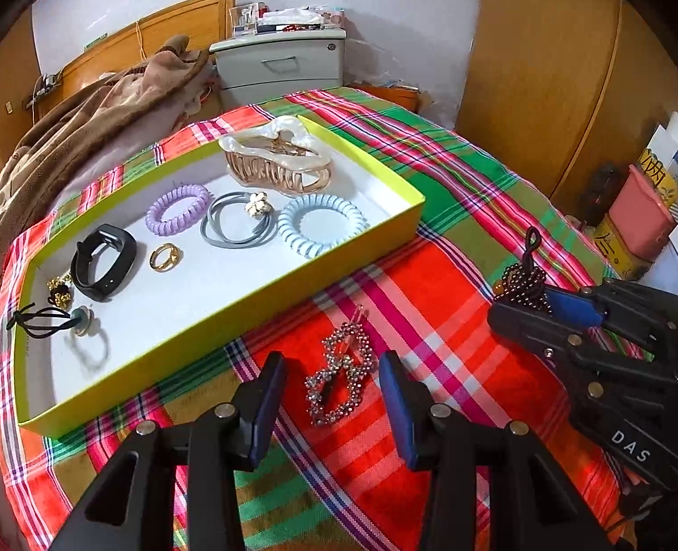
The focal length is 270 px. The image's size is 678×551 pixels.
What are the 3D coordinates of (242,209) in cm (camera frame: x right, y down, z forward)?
(-6.7, -4.6, 17.9)

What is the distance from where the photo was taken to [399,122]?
0.271 metres

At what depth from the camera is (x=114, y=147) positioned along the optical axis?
351 millimetres

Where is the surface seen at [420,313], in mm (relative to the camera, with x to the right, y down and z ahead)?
(43, 20, 141)

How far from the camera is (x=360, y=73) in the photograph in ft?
2.840

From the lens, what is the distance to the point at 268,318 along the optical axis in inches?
5.08

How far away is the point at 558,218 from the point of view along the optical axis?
0.201 metres

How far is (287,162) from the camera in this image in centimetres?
15.8

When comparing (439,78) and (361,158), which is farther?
(439,78)

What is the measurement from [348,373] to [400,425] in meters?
0.044

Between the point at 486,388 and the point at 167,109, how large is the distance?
0.743m

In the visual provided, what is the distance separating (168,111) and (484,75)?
115.4 cm

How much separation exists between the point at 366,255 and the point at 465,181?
0.141 meters

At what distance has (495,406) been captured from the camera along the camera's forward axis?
11.1cm

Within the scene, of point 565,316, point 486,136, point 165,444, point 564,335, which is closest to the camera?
point 165,444

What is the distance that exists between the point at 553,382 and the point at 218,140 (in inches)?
11.33

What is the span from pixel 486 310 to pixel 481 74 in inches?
48.53

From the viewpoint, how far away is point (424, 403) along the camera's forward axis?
0.264 ft

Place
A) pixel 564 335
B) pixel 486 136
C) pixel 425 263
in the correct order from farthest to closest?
1. pixel 486 136
2. pixel 425 263
3. pixel 564 335

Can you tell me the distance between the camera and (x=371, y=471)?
0.309ft

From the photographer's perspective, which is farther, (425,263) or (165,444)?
(425,263)

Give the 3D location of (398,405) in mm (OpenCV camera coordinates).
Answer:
(20, 44, 84)

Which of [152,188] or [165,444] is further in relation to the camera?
[152,188]
